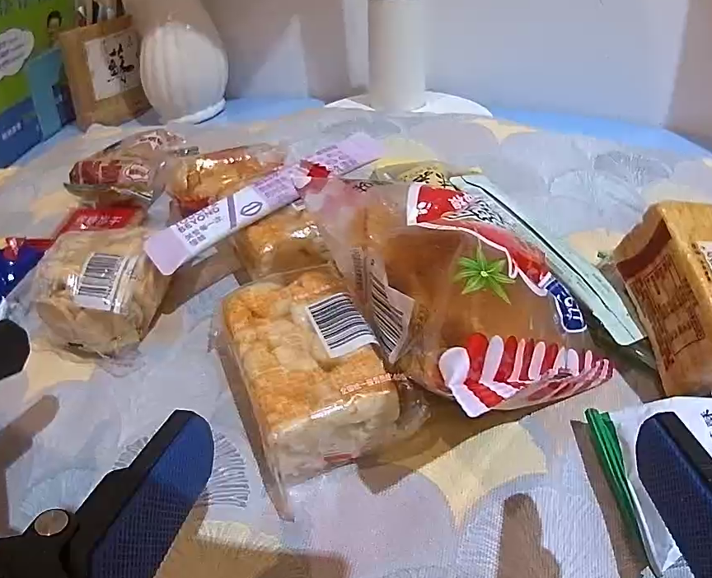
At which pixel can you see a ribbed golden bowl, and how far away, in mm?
I don't see the ribbed golden bowl anywhere in the frame.
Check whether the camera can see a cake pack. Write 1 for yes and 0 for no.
1
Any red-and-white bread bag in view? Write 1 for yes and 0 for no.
1
